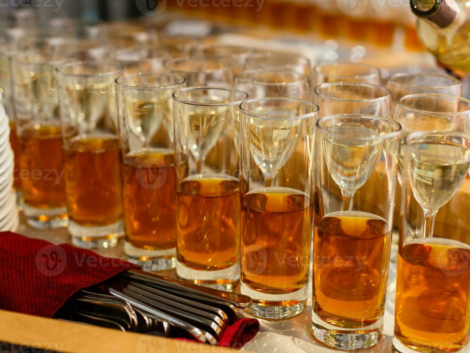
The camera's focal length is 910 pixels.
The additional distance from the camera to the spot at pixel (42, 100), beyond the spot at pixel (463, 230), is 23 cm.
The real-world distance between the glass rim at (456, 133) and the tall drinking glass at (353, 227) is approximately 10 cm.
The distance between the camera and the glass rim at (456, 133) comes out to 58 cm.
